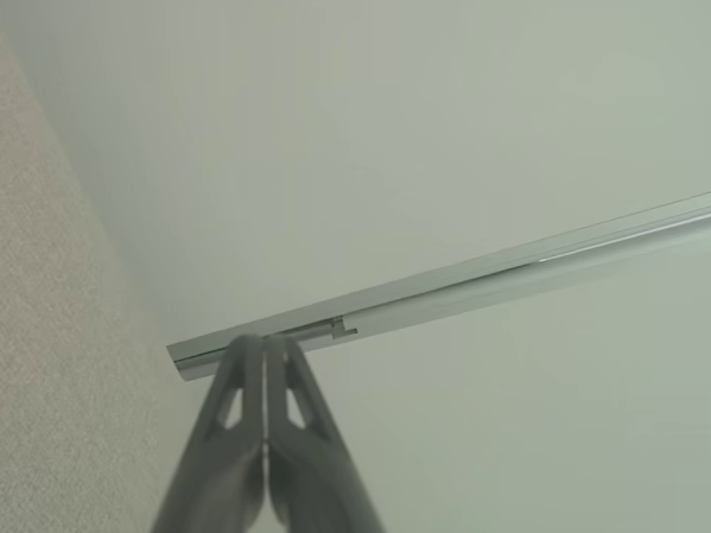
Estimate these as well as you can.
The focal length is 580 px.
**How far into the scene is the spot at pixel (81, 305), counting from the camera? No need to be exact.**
33 cm

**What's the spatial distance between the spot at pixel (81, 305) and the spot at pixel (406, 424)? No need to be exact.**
60 cm

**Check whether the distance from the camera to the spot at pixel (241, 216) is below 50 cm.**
nope

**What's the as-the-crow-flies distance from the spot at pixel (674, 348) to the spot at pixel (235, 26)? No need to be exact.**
71 cm

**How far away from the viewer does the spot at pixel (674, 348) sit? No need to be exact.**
85 cm

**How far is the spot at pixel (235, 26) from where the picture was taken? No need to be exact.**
61 cm

